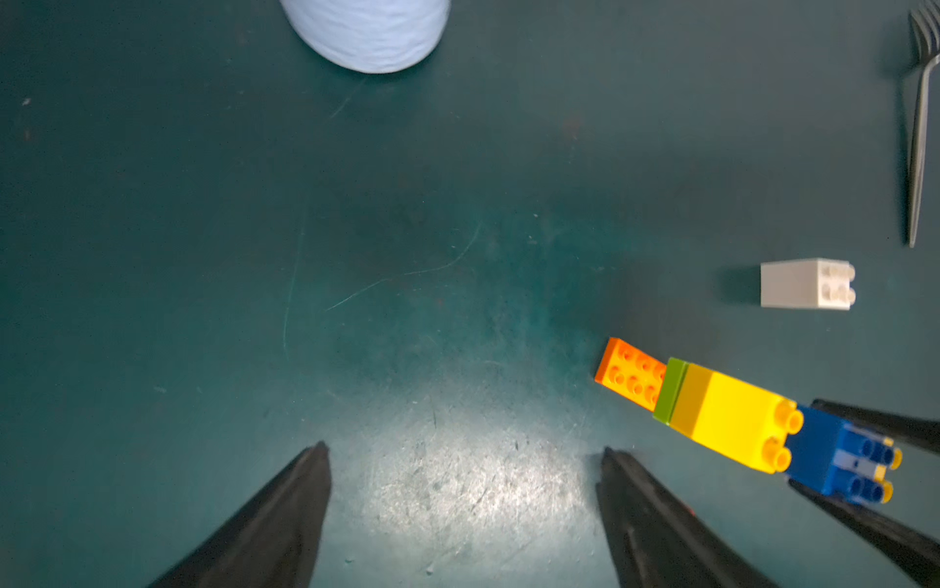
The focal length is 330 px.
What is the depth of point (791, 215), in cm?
27.7
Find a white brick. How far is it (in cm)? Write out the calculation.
Pixel: (806, 284)
Opposite edges: (806, 309), (808, 259)
Size in the image = √((808 − 806)² + (309 − 259)²) = 50 px
Real size ≈ 3.4 cm
Distance from the camera = focal length × real size / size in the image = 330 × 3.4 / 50 = 22.4 cm
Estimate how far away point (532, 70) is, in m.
0.232
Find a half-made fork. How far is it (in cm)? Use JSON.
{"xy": [712, 407], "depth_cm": 14.4}
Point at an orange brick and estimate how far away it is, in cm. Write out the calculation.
Pixel: (631, 372)
Opposite edges: (620, 395), (644, 352)
Size in the image = √((644 − 620)² + (395 − 352)²) = 49 px
Real size ≈ 3.2 cm
Distance from the camera = focal length × real size / size in the image = 330 × 3.2 / 49 = 21.6 cm
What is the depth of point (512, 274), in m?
0.221
